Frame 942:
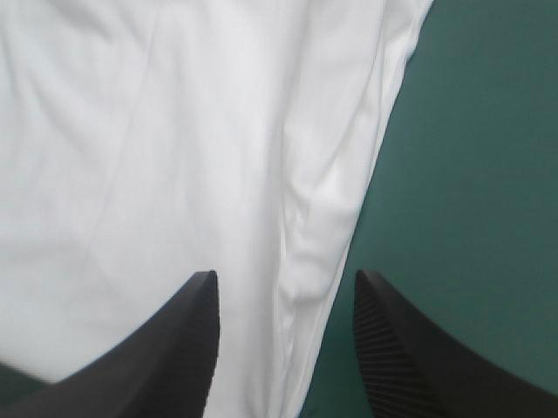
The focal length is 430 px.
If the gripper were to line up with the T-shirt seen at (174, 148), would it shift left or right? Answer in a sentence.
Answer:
Relative to my fingers, the T-shirt seen at (174, 148) is on my left.
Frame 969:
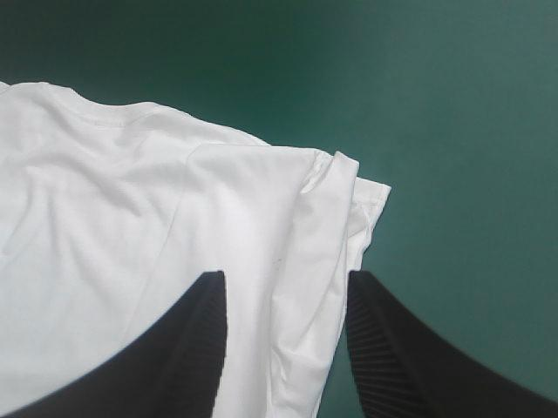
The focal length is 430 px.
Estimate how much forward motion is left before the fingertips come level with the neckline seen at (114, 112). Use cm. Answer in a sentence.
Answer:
The neckline seen at (114, 112) lies ahead of the gripper tips, along the gripper axis, by 37.4 cm.
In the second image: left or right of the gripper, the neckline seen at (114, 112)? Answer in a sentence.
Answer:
For alignment with the neckline seen at (114, 112), the direction of travel is left.
